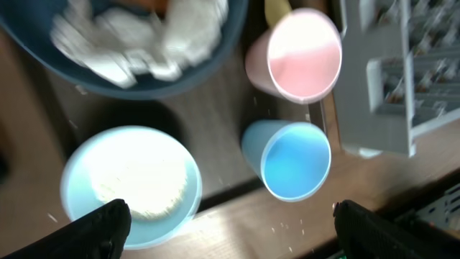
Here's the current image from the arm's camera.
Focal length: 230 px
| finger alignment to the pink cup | Right 7.0 cm; up 3.4 cm |
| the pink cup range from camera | 25.6 cm |
